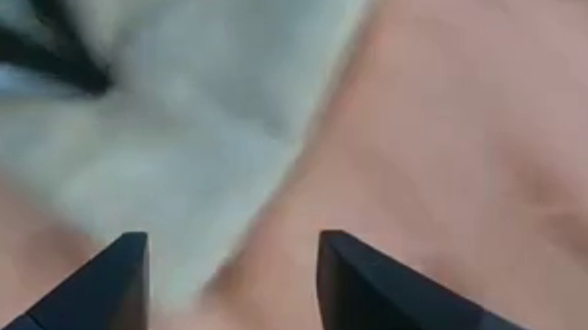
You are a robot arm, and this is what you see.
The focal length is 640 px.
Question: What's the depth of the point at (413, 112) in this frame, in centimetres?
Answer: 26.7 cm

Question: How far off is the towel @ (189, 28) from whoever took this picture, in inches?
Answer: 11.7 in

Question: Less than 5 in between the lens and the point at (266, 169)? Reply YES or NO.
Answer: NO

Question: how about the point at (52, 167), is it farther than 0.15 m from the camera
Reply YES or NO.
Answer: YES

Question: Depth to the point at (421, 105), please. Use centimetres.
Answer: 26.7 cm

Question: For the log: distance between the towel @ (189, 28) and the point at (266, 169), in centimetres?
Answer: 7.8 cm

